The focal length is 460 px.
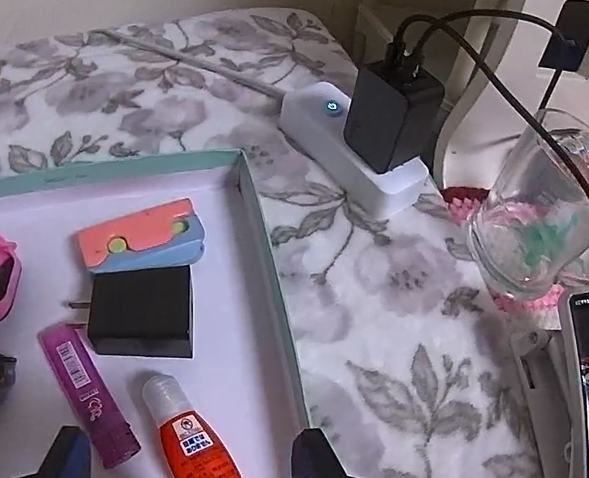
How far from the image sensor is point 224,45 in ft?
1.391

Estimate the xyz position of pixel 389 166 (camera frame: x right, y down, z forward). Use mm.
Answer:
(62, -47, 291)

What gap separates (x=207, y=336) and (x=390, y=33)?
414 mm

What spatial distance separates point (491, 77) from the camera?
183 millimetres

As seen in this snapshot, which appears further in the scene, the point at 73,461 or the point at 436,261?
the point at 436,261

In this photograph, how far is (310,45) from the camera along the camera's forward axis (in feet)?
1.462

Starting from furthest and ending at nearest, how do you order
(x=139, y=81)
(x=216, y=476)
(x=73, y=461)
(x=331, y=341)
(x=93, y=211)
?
(x=139, y=81) → (x=93, y=211) → (x=331, y=341) → (x=216, y=476) → (x=73, y=461)

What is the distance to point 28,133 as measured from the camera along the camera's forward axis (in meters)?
0.316

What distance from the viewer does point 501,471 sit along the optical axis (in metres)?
0.222

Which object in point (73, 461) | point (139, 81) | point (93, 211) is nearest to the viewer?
point (73, 461)

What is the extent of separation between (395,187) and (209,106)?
162mm

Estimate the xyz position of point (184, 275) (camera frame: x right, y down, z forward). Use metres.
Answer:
(-0.054, 0.018, 0.223)

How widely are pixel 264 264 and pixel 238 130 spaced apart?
5.24 inches

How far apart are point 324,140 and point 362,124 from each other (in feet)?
0.130

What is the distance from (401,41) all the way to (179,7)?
12.73 inches

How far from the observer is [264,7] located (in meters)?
0.501

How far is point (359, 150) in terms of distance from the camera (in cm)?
30.3

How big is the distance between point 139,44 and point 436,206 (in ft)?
1.007

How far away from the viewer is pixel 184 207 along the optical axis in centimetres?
26.2

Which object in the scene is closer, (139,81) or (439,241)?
(439,241)

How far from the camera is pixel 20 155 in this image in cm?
30.0

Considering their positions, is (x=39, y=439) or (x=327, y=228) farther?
(x=327, y=228)

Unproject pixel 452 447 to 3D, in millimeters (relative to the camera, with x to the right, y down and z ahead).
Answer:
(93, 108, 226)
